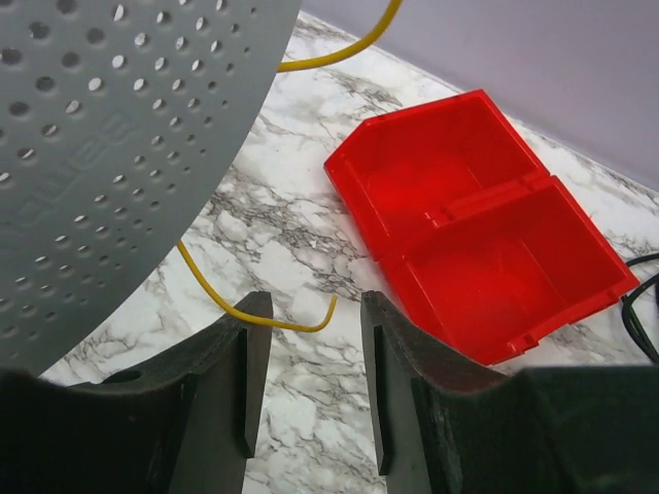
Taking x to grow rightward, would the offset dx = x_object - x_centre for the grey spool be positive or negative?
negative
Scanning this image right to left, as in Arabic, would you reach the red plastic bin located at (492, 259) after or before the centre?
before
